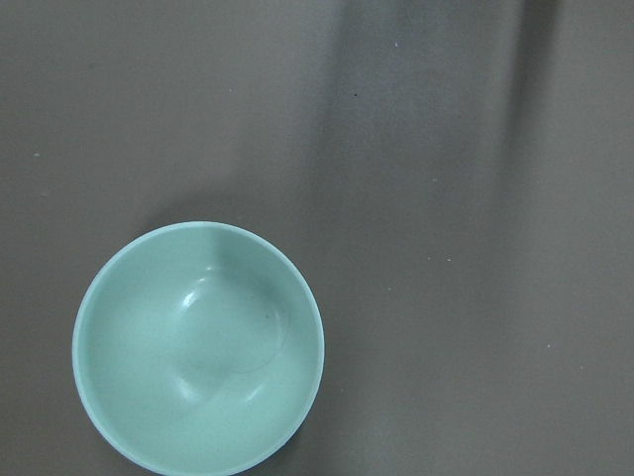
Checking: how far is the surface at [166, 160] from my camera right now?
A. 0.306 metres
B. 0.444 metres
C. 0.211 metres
A

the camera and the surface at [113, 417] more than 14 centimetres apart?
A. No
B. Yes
B

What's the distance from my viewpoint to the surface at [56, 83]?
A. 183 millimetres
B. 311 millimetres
B

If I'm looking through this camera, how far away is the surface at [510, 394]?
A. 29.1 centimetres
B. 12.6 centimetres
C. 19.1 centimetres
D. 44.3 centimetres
A

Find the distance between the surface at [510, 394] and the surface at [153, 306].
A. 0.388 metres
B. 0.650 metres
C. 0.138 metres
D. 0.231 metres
D

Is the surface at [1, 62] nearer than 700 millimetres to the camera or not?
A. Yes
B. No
A

